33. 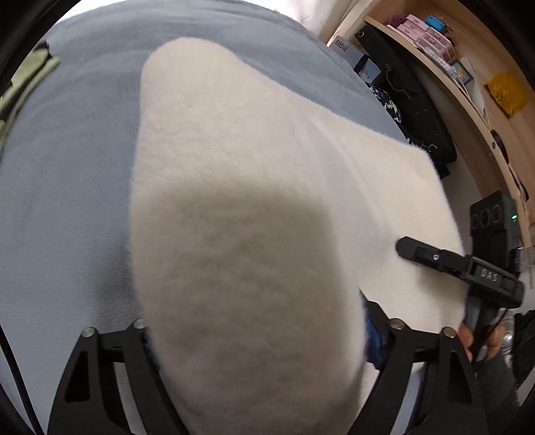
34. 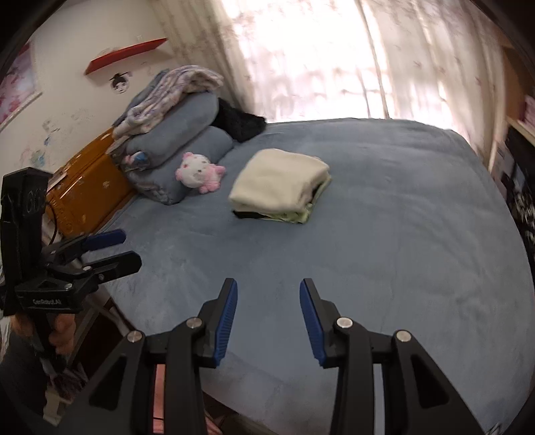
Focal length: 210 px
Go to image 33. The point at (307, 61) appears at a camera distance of 13.7 in.
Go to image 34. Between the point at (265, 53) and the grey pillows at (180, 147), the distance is 34.8 in.
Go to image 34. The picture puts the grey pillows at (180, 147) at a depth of 37.4 in.
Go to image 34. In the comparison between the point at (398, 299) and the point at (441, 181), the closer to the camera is the point at (398, 299).
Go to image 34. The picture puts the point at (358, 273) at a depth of 17.5 in.
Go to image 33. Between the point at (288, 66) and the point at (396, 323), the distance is 16.1 in.
